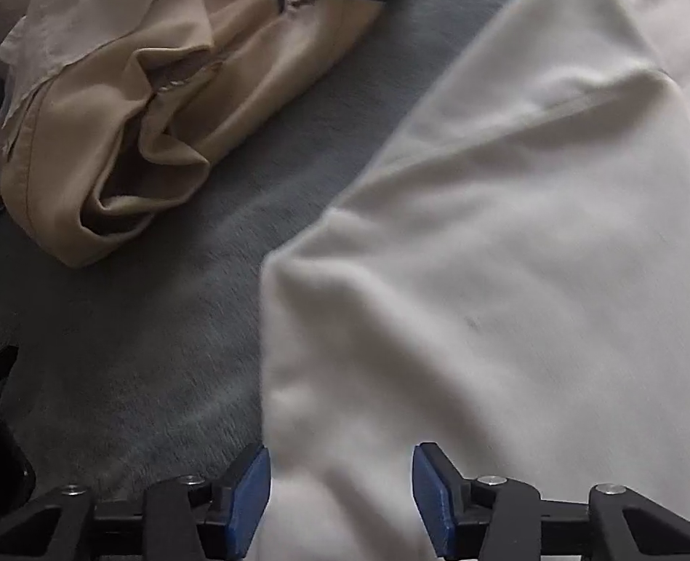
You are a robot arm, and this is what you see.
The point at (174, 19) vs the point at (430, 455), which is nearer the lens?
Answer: The point at (430, 455) is in front.
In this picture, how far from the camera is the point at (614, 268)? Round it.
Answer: The depth is 17 centimetres.
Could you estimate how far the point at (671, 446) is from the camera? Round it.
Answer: It's 13 centimetres away.
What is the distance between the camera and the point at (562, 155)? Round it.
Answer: 20 centimetres or so.
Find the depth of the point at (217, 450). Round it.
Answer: It's about 22 centimetres away.
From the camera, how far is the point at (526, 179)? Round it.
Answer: The camera is 20 centimetres from the point at (526, 179).
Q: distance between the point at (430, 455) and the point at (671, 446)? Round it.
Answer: roughly 8 centimetres
